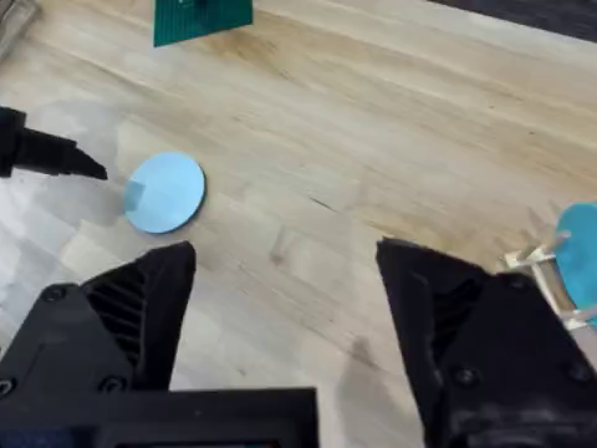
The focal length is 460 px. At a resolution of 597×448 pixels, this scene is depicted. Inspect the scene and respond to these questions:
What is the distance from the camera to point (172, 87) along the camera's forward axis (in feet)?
2.154

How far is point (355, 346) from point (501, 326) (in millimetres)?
373

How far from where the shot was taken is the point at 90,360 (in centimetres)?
11.6

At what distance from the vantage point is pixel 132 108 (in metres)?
0.661

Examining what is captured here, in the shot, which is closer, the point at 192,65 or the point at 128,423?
the point at 128,423

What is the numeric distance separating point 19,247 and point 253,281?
35.1 cm

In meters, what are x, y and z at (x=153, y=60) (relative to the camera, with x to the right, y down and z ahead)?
(-0.222, -0.250, 0.684)

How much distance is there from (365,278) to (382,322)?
0.051 meters

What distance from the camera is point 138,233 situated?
58.6 centimetres

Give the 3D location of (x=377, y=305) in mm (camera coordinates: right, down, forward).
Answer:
(84, 87, 491)

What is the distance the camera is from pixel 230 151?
1.961 ft

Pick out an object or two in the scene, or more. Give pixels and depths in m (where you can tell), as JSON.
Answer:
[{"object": "dish rack", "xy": [537, 264], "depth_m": 0.462}, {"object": "pale sky-blue plate", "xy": [166, 193], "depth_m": 0.593}, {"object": "green toy-brick baseplate", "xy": [200, 15]}]

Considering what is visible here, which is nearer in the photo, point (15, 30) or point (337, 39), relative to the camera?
point (337, 39)

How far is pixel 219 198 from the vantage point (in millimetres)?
578

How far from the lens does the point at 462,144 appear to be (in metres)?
0.531

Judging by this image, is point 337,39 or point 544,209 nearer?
point 544,209

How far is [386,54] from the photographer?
0.595 m

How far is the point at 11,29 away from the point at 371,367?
80.2 cm
